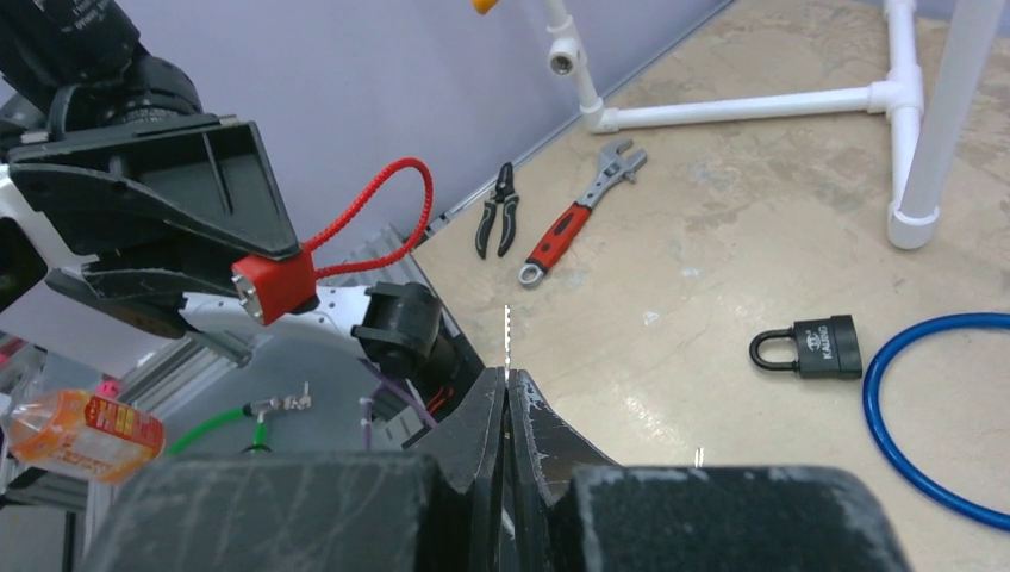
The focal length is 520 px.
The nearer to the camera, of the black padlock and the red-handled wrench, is the black padlock.
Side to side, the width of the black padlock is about 5.3 cm.
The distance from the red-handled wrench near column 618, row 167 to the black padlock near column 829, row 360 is 35.6 cm.
